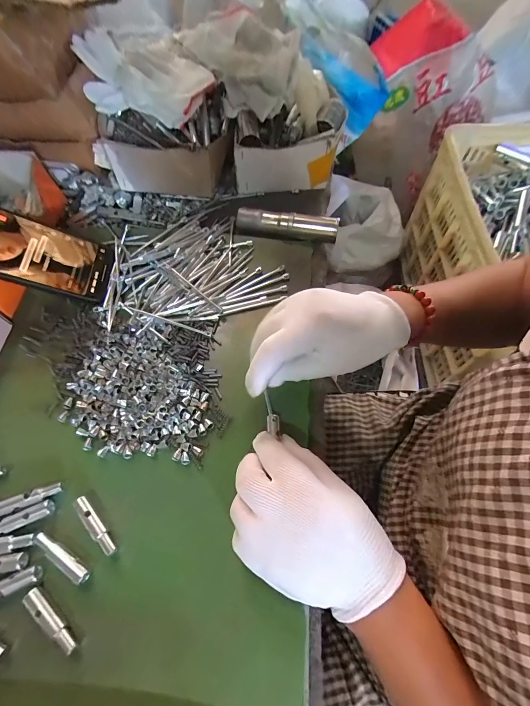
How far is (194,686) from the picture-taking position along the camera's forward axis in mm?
216

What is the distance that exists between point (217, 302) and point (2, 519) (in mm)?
260

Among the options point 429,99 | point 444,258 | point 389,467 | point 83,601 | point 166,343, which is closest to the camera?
point 83,601

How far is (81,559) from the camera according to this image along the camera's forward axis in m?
0.250

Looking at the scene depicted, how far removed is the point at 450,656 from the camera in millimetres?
202

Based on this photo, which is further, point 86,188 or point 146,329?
point 86,188

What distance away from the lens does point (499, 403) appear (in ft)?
0.657

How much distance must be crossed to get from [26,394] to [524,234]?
816 millimetres

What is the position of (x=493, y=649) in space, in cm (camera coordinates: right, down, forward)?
(12.1, 15.7, 17.1)

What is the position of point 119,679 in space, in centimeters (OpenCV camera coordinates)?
(-9.9, 22.2, 21.9)

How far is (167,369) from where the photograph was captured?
314 mm

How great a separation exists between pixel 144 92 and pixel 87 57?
69 millimetres

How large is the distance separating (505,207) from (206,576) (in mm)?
775

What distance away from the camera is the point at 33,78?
1.083 ft

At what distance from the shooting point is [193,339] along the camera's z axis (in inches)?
12.99

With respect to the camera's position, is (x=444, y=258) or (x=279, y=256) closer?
(x=279, y=256)

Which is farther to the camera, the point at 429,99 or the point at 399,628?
the point at 429,99

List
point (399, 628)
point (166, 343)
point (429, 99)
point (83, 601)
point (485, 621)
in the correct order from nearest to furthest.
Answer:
point (485, 621), point (399, 628), point (83, 601), point (166, 343), point (429, 99)

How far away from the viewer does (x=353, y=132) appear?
0.719m

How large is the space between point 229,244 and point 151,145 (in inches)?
5.54

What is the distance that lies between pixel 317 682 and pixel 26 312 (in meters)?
0.420

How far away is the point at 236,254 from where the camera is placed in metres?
0.376

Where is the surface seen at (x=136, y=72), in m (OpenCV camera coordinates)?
(-0.148, -0.323, 0.371)
